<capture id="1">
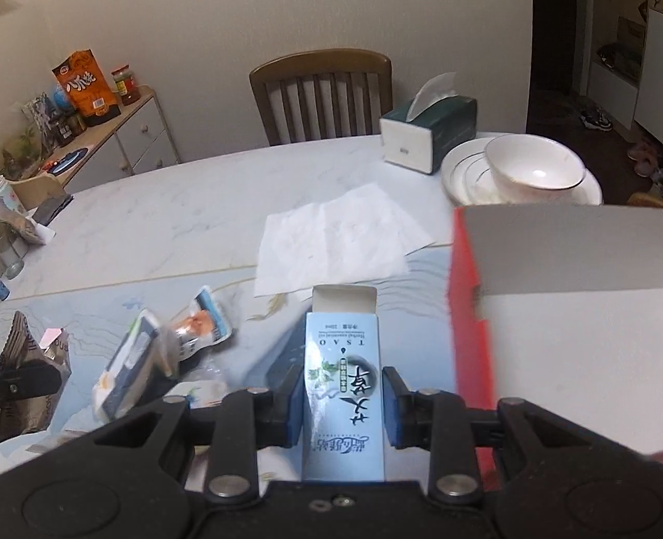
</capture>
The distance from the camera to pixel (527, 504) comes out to 46 millimeters.
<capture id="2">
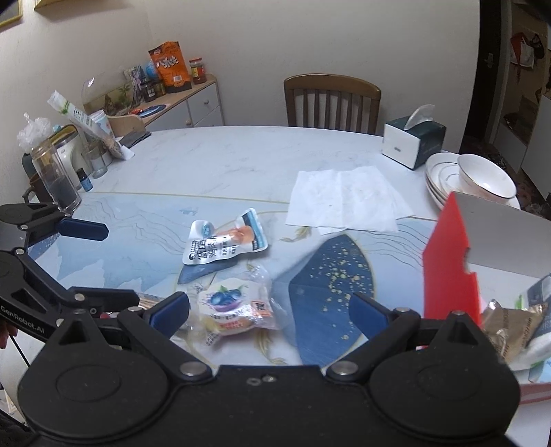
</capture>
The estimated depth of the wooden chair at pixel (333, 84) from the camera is 997 millimeters.
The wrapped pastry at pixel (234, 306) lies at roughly 237 millimeters from the camera.
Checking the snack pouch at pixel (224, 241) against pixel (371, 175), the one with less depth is the snack pouch at pixel (224, 241).
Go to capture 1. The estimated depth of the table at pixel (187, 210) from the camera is 573 millimeters.
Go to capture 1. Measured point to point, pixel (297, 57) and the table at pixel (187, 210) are 768 millimeters apart.
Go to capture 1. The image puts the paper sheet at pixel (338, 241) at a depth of 453 millimeters.
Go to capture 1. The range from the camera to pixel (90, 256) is 539 millimeters.
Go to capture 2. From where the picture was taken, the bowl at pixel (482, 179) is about 318 millimeters away.
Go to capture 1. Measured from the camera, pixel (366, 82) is 1103 millimeters away.
